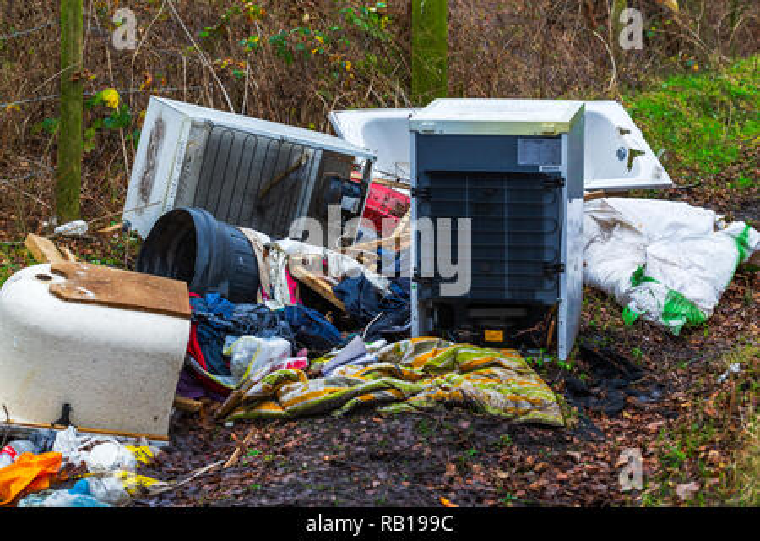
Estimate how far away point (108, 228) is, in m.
7.484
